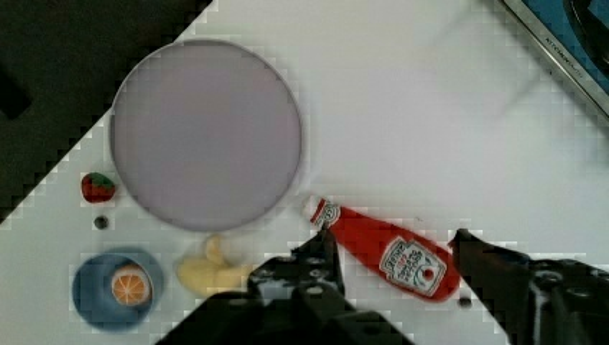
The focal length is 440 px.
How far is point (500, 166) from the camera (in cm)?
60.2
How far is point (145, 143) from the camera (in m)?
0.581
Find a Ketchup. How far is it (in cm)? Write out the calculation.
Location: (407, 259)
Edge pixels: (305, 210), (457, 285)
Span in the image = sqrt((457 - 305)^2 + (285 - 210)^2) = 169 px
True span: about 21.1 cm
Distance from the camera = focal length * true span / span in the image = 440 * 21.1 / 169 = 54.9 cm
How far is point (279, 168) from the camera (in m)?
0.586
